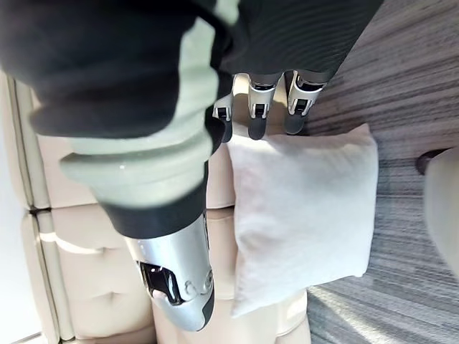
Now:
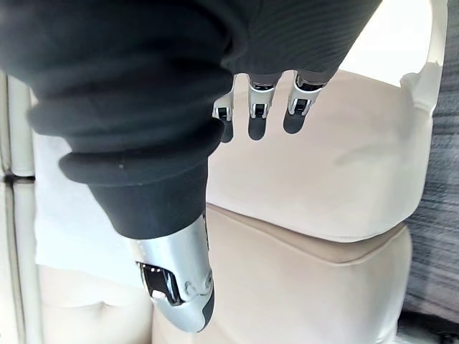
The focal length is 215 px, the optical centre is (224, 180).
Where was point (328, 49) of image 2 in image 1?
on the gripper
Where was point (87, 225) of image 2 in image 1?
[94, 236]
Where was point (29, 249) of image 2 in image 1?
[54, 259]
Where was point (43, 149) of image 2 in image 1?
[54, 185]
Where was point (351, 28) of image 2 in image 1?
on the gripper
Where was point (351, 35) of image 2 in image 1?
on the gripper
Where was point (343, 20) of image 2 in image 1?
on the gripper
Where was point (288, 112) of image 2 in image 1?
on the gripper
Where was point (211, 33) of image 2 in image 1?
on the gripper
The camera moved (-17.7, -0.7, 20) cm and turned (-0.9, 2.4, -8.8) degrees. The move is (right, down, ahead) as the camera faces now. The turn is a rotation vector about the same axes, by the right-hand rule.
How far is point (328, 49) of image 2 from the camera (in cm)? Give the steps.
In image 1: it moves with the camera, so can't triangulate
Estimated depth ≈ 7.5 cm
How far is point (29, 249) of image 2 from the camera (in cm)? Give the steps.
In image 1: (54, 259)
Lens distortion: small
With the camera's turn undone = (54, 259) rotated by (0.9, -2.4, 8.8) degrees = (29, 230)
Parallax in y = 230 - 249 = -19 px
Pixels from centre = 230 - 180 = 50 px
Depth = (focal length · move down - pixels from centre · move ahead) / parallax = (215 · (-0.7) - 50 · 20) / (-19) = (-150.5 - 1000) / (-19) = -1150.5 / (-19) = 60.6 cm
